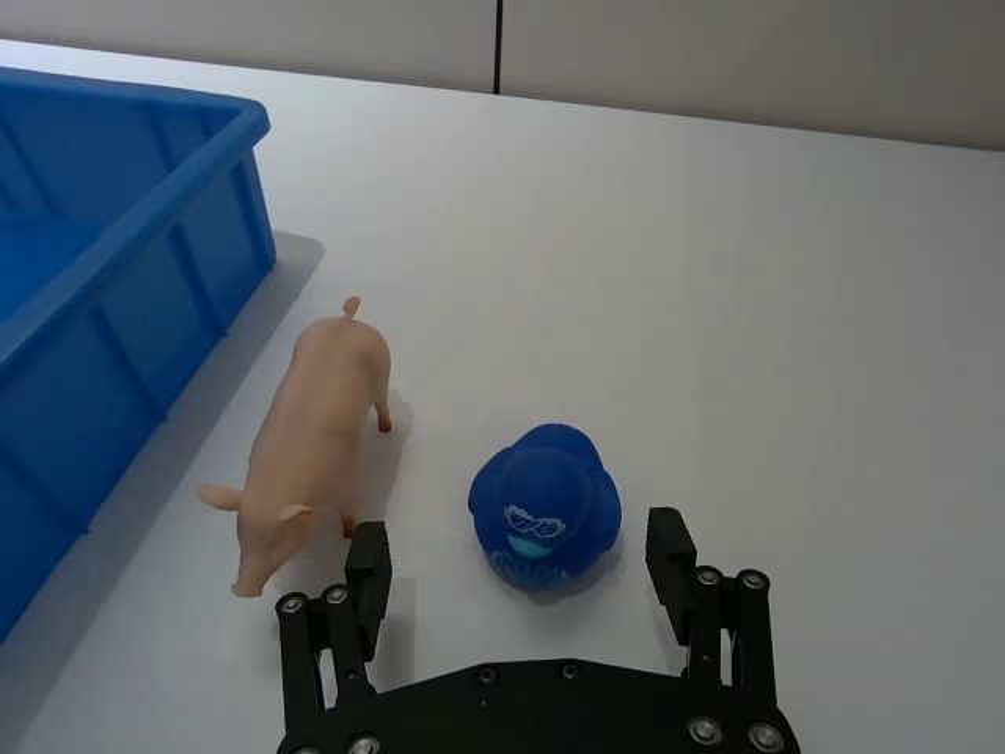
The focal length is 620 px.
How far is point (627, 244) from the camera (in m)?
0.32
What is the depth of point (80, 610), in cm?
17.8
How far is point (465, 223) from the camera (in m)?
0.33
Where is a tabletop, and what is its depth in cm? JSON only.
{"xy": [752, 267], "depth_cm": 31.1}
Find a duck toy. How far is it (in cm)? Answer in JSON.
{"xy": [540, 511], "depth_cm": 16.4}
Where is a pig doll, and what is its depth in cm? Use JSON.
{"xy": [306, 446], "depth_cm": 16.8}
